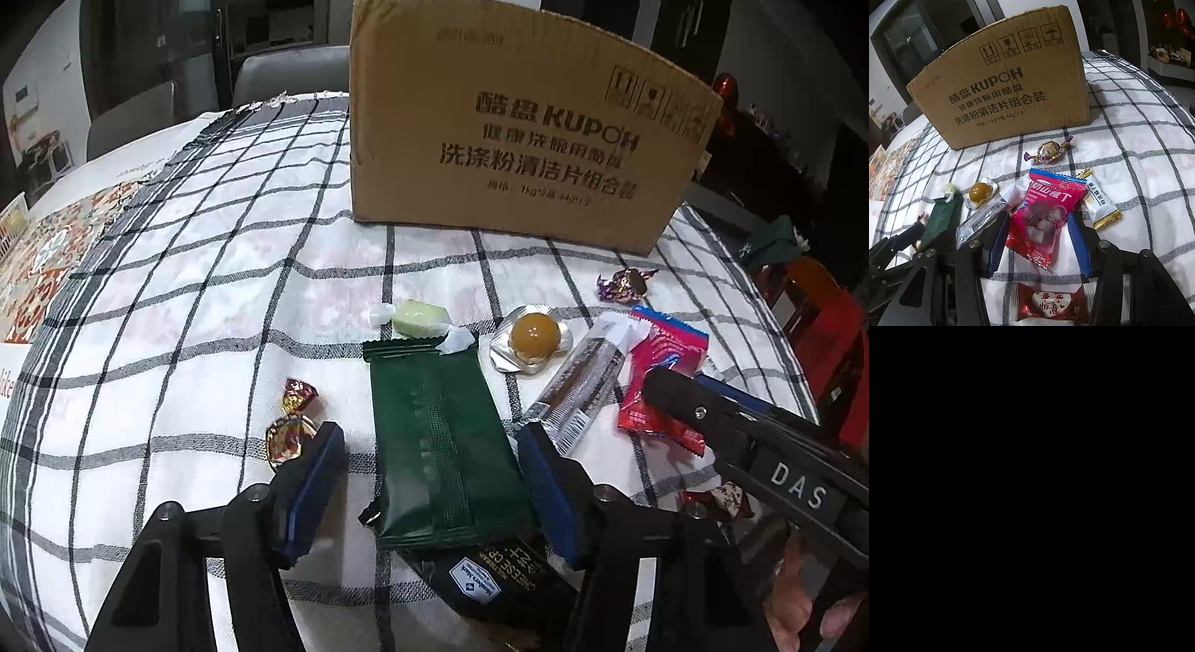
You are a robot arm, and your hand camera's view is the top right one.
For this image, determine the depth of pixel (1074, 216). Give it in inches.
4.1 in
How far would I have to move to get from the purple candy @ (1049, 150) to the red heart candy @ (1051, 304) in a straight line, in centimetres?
14.1 cm
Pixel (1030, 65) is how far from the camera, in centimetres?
13.5 cm
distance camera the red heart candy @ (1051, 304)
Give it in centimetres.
7.0 cm
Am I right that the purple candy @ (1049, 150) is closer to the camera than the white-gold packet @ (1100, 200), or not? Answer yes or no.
no
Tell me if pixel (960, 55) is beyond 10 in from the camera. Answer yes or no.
no
